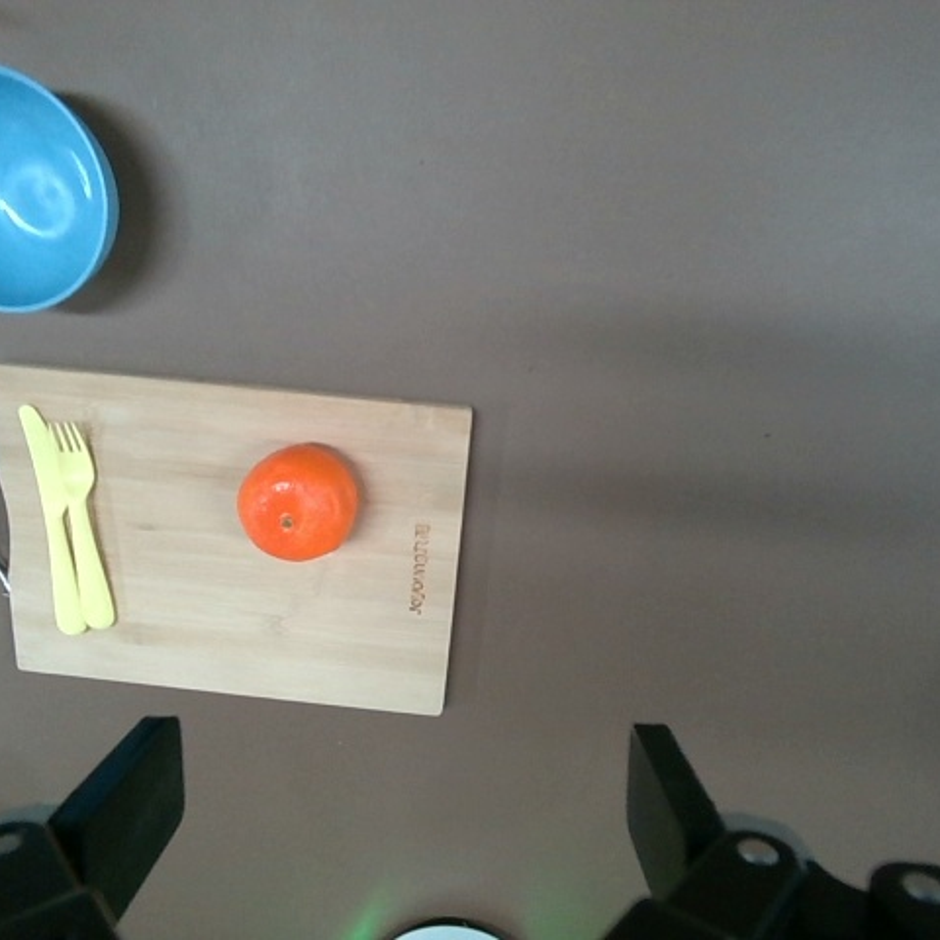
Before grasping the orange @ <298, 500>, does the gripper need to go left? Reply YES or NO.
YES.

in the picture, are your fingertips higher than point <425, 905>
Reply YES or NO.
YES.

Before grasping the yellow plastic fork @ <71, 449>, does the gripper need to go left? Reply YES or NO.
YES.

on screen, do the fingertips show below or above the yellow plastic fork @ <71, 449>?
In the photo, the fingertips are below the yellow plastic fork @ <71, 449>.

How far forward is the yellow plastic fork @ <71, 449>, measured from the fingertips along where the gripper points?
Close to 36.1 cm.

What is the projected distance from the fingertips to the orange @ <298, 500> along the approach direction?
Around 30.9 cm forward.

